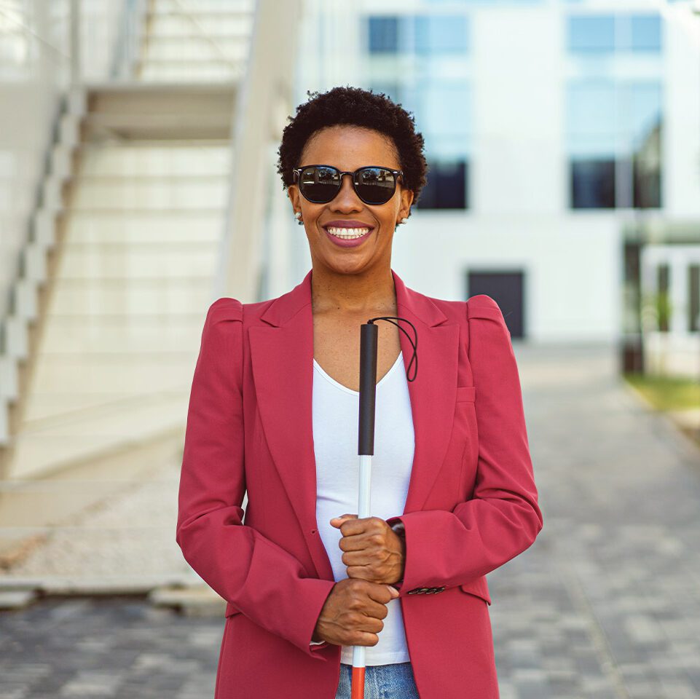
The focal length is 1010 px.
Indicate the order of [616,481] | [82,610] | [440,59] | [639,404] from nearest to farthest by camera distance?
[82,610]
[616,481]
[639,404]
[440,59]

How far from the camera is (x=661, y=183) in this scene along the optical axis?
32719 mm

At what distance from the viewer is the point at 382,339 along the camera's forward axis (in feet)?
6.26

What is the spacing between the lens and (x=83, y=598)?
19.7 feet

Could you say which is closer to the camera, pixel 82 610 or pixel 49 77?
pixel 82 610

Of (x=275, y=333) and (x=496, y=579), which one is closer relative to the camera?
(x=275, y=333)

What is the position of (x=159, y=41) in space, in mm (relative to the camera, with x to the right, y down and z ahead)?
(-1756, -2850, 9375)

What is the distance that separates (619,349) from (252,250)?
17.7 meters

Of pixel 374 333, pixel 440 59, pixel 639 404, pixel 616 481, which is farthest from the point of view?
pixel 440 59

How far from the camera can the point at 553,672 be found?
488cm

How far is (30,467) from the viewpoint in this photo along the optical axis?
7.12 meters

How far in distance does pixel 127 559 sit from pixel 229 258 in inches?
96.5

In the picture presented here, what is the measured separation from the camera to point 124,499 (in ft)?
29.4

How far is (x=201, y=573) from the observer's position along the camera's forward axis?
1806 mm

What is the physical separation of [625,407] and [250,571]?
15.3m

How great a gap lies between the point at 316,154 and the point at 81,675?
369 centimetres

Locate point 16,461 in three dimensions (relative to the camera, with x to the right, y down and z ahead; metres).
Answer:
(-2.28, 0.77, 6.94)

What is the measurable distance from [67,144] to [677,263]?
26836 millimetres

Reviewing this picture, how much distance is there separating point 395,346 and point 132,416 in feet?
23.1

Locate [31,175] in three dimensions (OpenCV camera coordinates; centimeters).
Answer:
(-238, -131, 759)

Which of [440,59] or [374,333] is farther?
[440,59]

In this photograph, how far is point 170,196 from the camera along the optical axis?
8.20 metres

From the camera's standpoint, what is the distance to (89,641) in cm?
526
